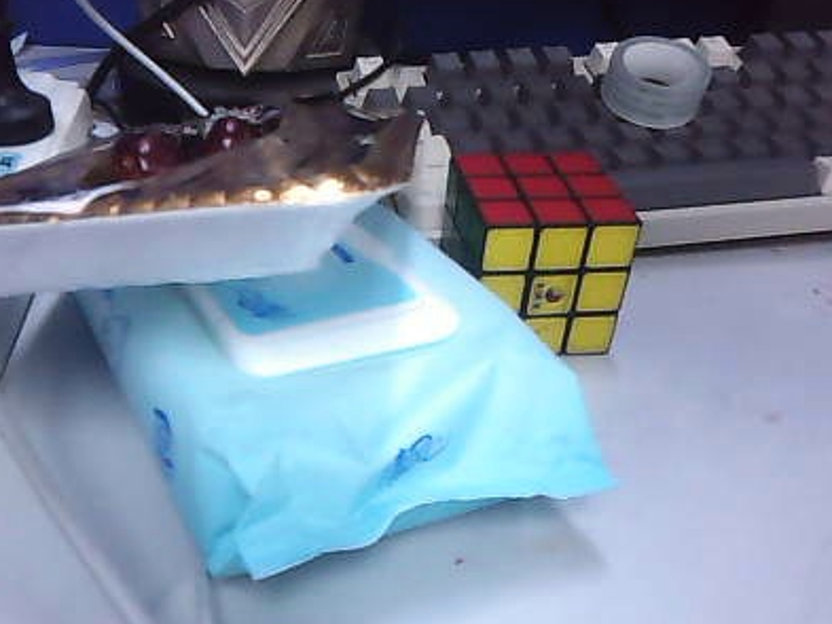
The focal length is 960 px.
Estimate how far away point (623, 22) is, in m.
0.60
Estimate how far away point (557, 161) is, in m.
0.37
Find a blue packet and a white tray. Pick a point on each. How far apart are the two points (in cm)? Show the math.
Blue packet: at (299, 466), depth ≈ 23.9 cm
White tray: at (233, 242), depth ≈ 21.7 cm
Gap across the image ≈ 5.5 cm
Depth gap = 23.9 - 21.7 = 2.2 cm
Straight-line distance = √(gap across the image² + depth gap²) = √(5.5² + 2.2²) = 5.9 cm
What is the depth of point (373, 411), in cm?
25.2
